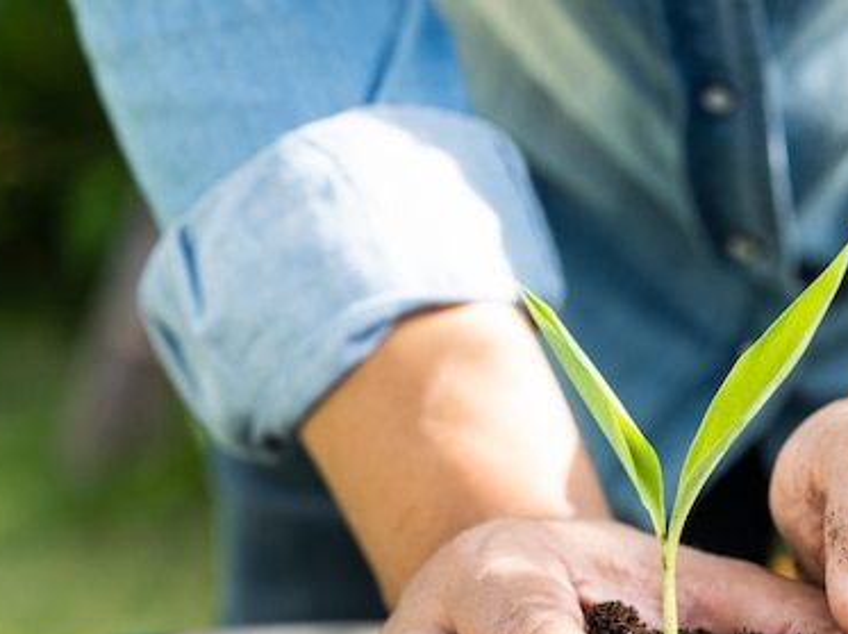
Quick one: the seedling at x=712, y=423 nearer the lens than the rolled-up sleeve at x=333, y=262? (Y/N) Y
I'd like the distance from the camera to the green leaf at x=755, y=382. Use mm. 662 millimeters
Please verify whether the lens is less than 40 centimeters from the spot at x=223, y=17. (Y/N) N
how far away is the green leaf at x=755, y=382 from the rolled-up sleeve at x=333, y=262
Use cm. 18.8 centimeters
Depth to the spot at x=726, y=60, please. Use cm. 89.1 centimeters
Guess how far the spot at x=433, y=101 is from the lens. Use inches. 34.0 inches
